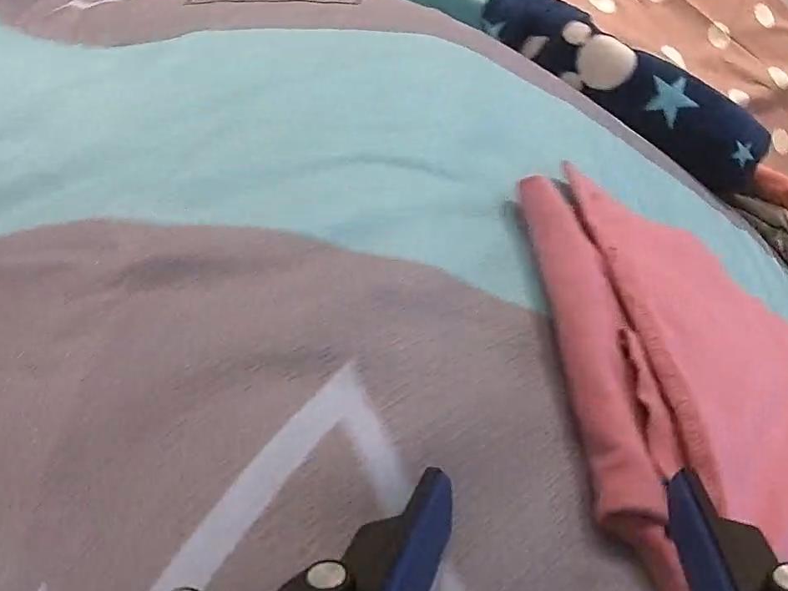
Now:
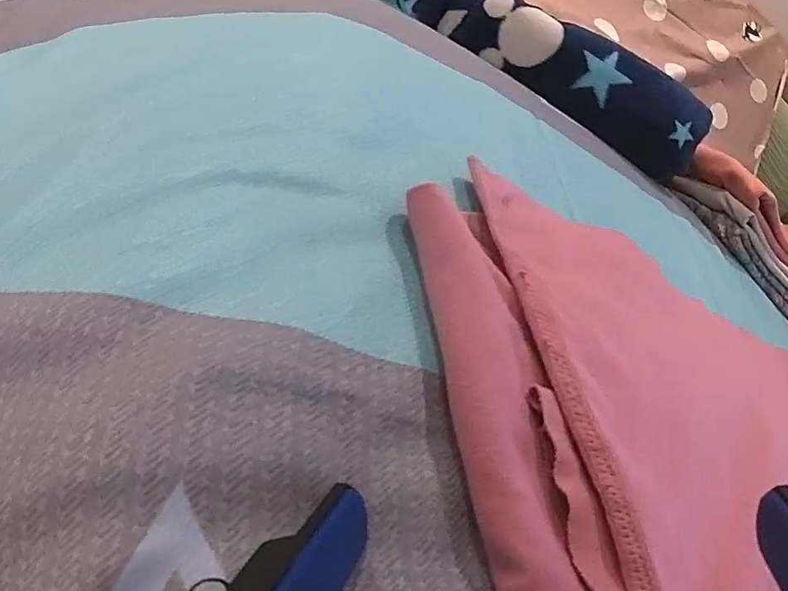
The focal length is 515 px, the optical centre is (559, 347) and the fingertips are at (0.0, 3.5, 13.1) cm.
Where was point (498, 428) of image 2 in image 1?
[596, 349]
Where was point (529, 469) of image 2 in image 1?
[619, 383]
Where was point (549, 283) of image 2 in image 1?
[633, 259]
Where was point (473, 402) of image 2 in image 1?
[576, 331]
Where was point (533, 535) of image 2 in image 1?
[623, 425]
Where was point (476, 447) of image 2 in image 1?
[578, 362]
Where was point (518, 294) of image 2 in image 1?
[609, 262]
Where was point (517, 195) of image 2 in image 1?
[603, 194]
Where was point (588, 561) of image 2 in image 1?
[663, 456]
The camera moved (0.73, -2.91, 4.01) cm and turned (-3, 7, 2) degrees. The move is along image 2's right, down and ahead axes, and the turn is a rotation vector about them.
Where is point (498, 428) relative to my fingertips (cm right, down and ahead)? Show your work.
Same point in image 1: (596, 349)
Lens distortion: small
With the camera's turn undone = (596, 349) rotated by (3, -7, -2) degrees = (533, 322)
Disparity in y = 322 - 428 = -106 px
Pixels from centre = 322 - 347 = -25 px
Depth = (focal length × move down - pixels from centre × move ahead) / disparity = (515 × (-2.91) - (-25) × 4.01) / (-106) = (-1498.65 - (-100.25)) / (-106) = -1398.4 / (-106) = 13.2 cm
Right of the camera = (x - centre x) × depth / focal length = (498 - 559) × 13.2 / 515 = -1.6 cm
Down from the camera = (y - centre y) × depth / focal length = (428 - 347) × 13.2 / 515 = 2.1 cm
Offset = (right, down, depth) - fingertips = (-1.6, 2.1, 13.2) - (0.0, 3.5, 13.1) = (-1.6, -1.4, 0.1) cm
Is that point where the fingertips would close? maybe
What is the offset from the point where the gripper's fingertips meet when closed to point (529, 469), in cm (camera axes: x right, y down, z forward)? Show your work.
Same point in image 1: (619, 383)
Lens distortion: small
With the camera's turn undone = (619, 383) rotated by (3, -7, -2) degrees = (556, 355)
Disparity in y = 355 - 469 = -114 px
Pixels from centre = 355 - 347 = 8 px
Depth = (focal length × move down - pixels from centre × move ahead) / disparity = (515 × (-2.91) - 8 × 4.01) / (-114) = (-1498.65 - 32.08) / (-114) = -1530.73 / (-114) = 13.4 cm
Right of the camera = (x - centre x) × depth / focal length = (529 - 559) × 13.4 / 515 = -0.8 cm
Down from the camera = (y - centre y) × depth / focal length = (469 - 347) × 13.4 / 515 = 3.2 cm
Offset = (right, down, depth) - fingertips = (-0.8, 3.2, 13.4) - (0.0, 3.5, 13.1) = (-0.8, -0.3, 0.3) cm
Is that point where the fingertips would close? yes
